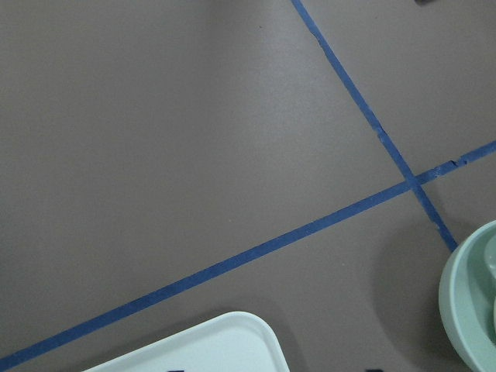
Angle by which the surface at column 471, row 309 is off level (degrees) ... 24
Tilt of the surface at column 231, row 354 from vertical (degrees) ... 90
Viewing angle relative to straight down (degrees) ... 19
